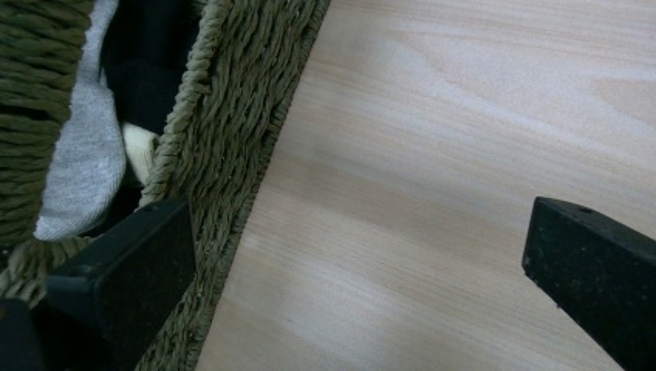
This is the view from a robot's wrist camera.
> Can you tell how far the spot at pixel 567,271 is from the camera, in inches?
3.1in.
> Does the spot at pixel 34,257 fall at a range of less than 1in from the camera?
Nope.
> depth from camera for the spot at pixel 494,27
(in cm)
14.6cm.
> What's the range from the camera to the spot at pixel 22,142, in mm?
69mm.
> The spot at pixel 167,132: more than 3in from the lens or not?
Yep.
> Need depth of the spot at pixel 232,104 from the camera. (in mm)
126mm.
